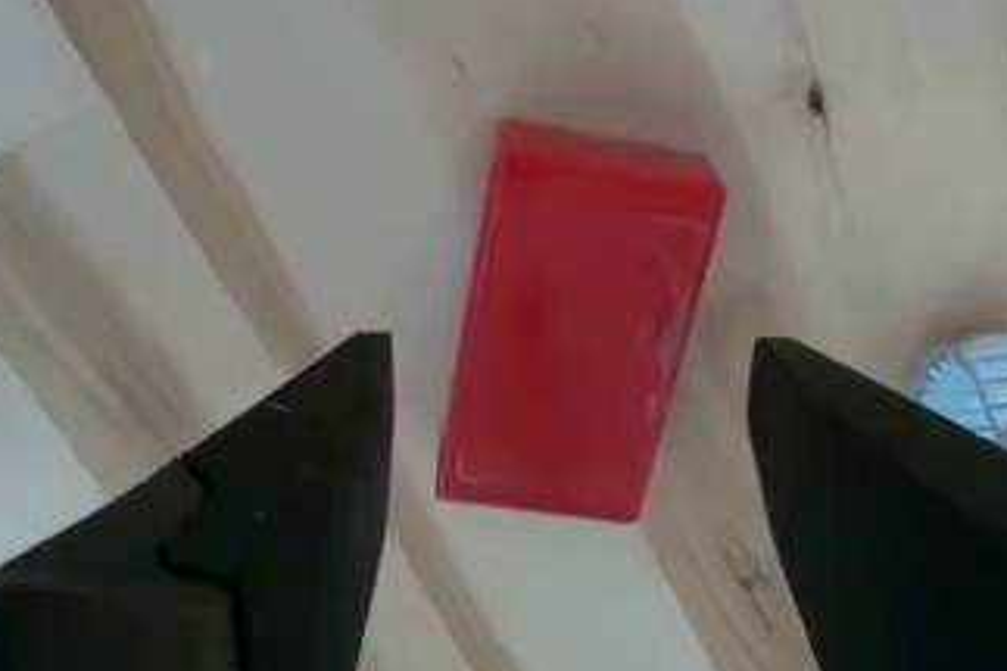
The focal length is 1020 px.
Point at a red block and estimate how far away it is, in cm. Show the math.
Pixel: (578, 316)
Opposite edges: (549, 512), (615, 140)
Size in the image = √((615 − 549)² + (512 − 140)²) = 378 px
Actual size ≈ 6.2 cm
Depth = focal length × actual size ÷ size in the image = 1020 × 6.2 ÷ 378 = 16.7 cm
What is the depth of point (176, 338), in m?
0.18
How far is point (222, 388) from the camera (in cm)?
17.9
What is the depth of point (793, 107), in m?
0.16
